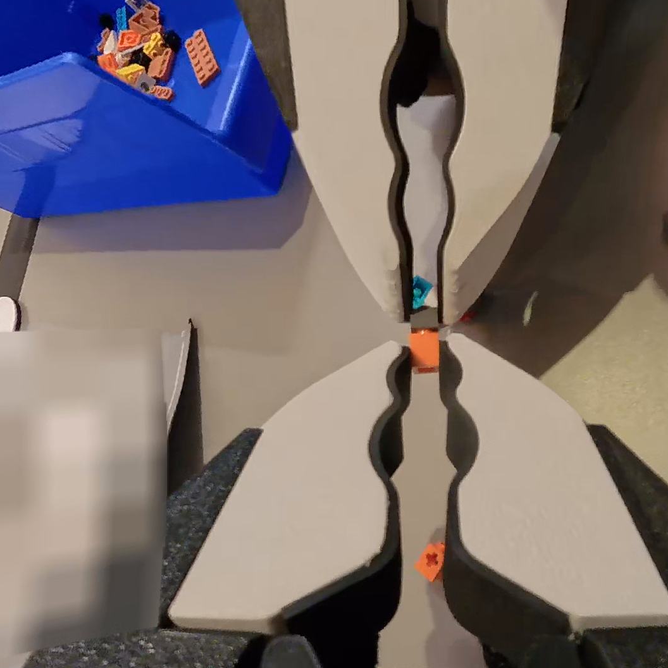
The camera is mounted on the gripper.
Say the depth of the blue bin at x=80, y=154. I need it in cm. The depth is 29.3 cm.
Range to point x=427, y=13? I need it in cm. Somewhere near 14.5 cm.
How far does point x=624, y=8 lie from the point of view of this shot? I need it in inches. Looks like 7.7 in.
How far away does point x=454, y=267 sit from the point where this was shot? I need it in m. It's about 0.130 m away.
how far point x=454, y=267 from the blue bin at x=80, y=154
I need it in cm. Roughly 23.5 cm in a straight line.
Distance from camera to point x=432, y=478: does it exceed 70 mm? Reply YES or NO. YES
